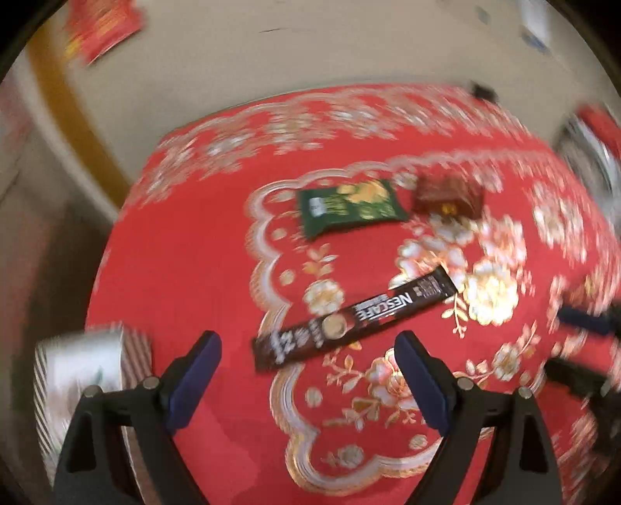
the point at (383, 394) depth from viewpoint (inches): 5.1
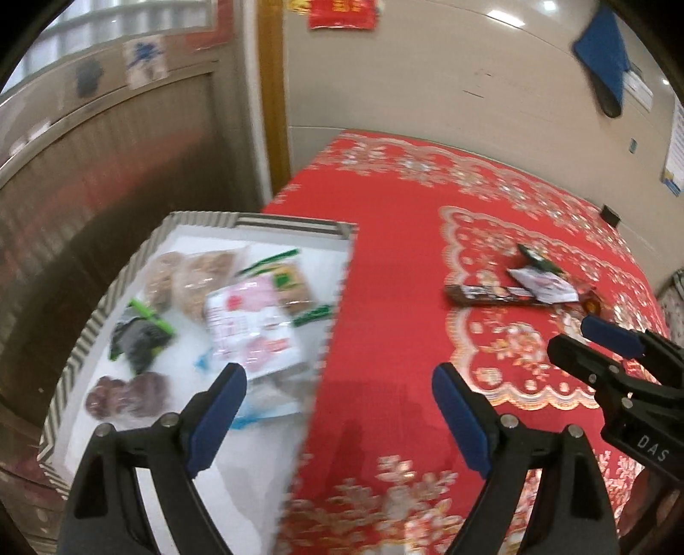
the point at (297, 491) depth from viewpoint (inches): 5.2
